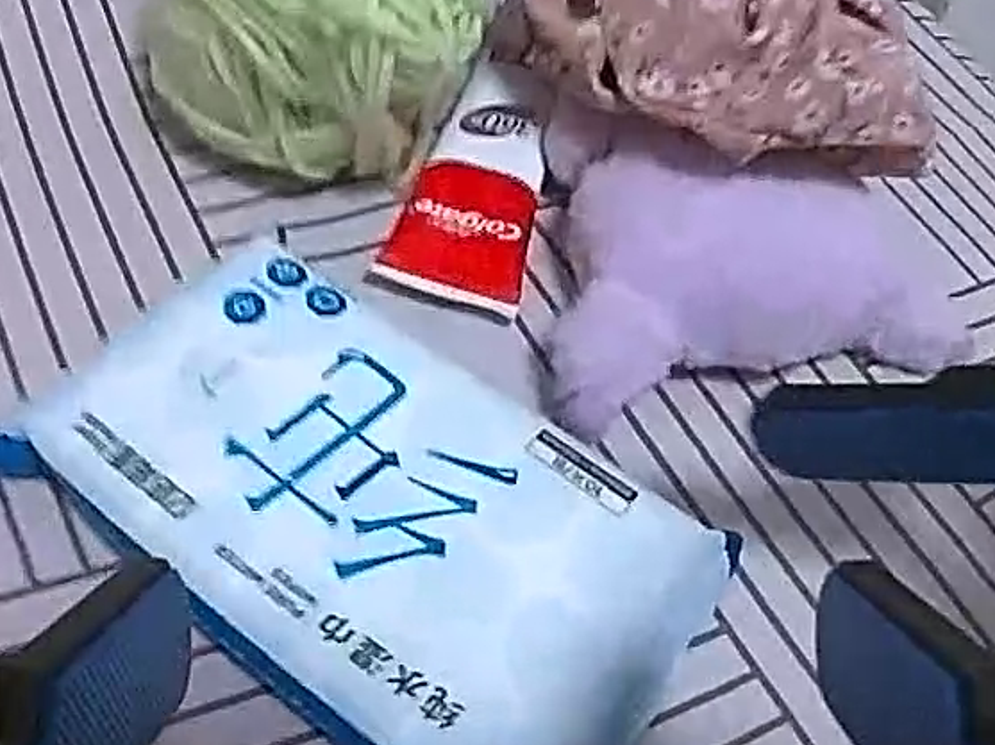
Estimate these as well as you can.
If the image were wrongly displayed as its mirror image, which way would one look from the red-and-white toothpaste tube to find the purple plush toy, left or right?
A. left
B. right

A

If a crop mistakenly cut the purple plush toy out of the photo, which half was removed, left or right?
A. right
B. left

A

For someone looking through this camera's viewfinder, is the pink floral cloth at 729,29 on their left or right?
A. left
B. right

B

